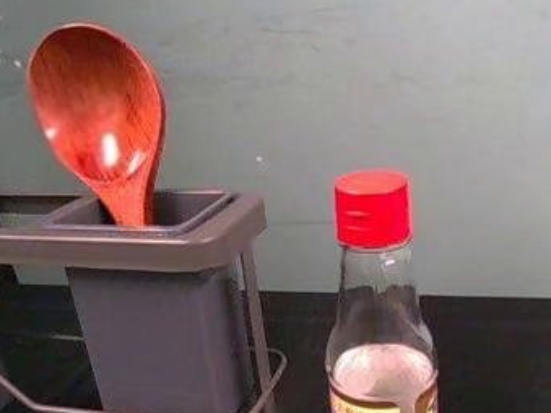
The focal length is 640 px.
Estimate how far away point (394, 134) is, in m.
0.787
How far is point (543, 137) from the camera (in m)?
0.750
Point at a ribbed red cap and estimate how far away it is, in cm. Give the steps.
Pixel: (371, 208)
Edges: (335, 212), (410, 208)
Size in pixels = sqrt((410 - 335)^2 + (212 - 208)^2) = 75 px
Real size ≈ 2.8 cm
Distance = focal length * real size / size in pixels = 640 * 2.8 / 75 = 23.9 cm
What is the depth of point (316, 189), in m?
0.836
